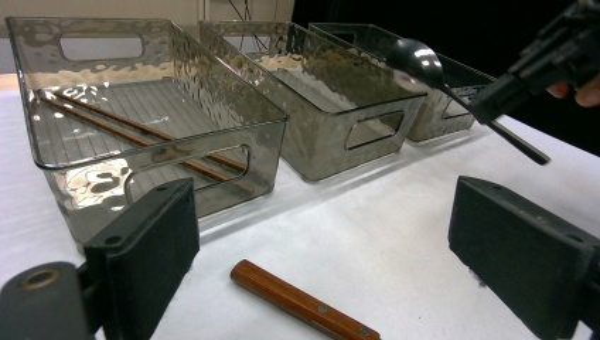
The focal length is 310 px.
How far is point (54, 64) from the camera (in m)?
0.336
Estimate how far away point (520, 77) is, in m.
0.248
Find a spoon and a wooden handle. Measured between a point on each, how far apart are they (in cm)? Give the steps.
Spoon: at (423, 60), depth ≈ 29.9 cm
Wooden handle: at (251, 276), depth ≈ 19.5 cm
Offset across the image ≈ 23.2 cm
Depth offset = 29.9 − 19.5 = 10.4 cm
Straight-line distance = √(offset across the image² + depth offset²) = √(23.2² + 10.4²) = 25.4 cm
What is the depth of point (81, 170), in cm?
15.9
